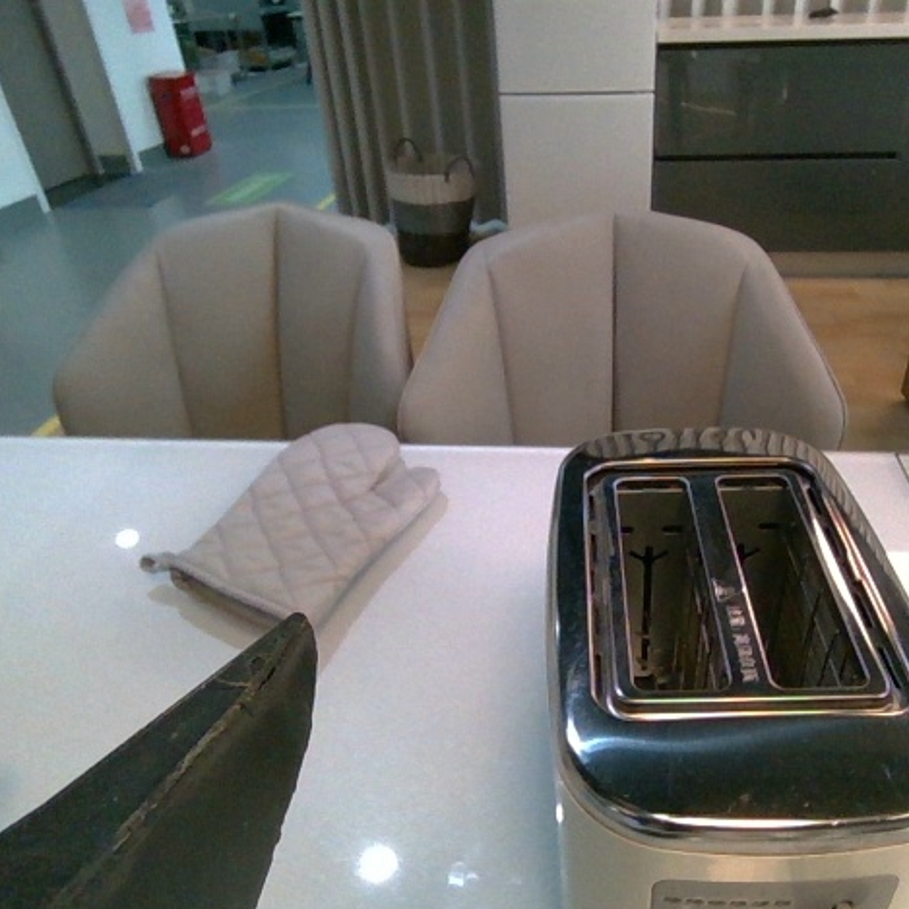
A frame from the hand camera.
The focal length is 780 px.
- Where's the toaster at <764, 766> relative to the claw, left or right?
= right
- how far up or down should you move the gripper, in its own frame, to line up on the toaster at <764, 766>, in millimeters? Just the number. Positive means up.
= -147
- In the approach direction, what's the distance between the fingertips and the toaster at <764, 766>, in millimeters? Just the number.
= 101
